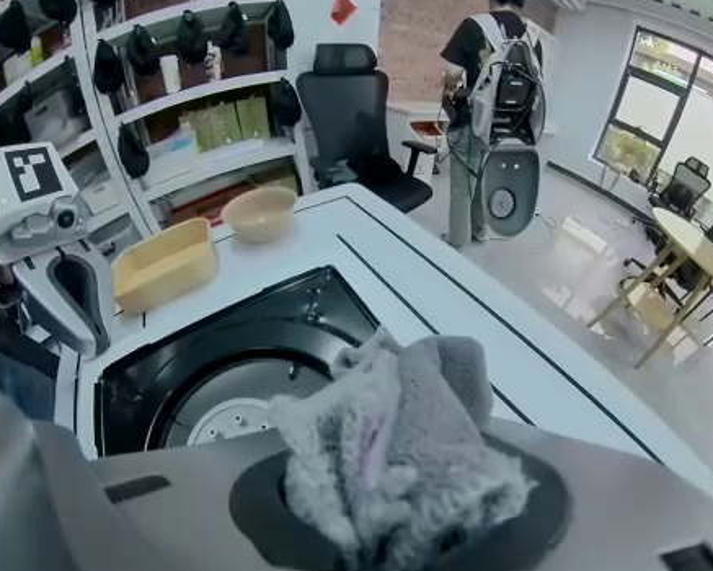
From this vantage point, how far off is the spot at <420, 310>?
27.9 centimeters, roughly.
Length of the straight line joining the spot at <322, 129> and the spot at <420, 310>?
Looks like 132.3 centimeters.
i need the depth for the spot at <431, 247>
It's roughly 35.5 centimeters from the lens.
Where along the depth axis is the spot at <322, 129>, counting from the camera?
I'd say 123.2 centimeters.
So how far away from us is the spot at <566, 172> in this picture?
I'd estimate 287.8 centimeters.
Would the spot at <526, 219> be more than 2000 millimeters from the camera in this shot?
No
